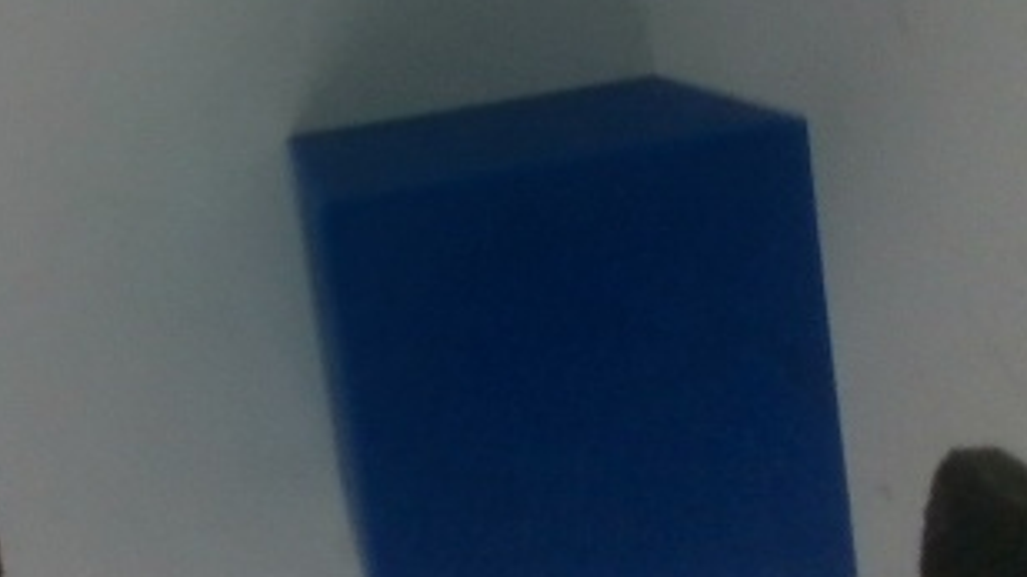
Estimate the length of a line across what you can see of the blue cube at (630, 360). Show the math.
True span: about 5.1 cm
Edges: (336, 410), (829, 328)
Span in the image = sqrt((829 - 336)^2 + (410 - 328)^2) = 500 px
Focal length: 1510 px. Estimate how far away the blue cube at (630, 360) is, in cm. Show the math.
Depth = focal length * true span / span in the image = 1510 * 5.1 / 500 = 15.4 cm
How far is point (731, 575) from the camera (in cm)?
15.6
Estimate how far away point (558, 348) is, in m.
0.148
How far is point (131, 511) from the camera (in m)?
0.198
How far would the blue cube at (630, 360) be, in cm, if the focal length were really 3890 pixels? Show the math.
Depth = focal length * true span / span in the image = 3890 * 5.1 / 500 = 39.7 cm
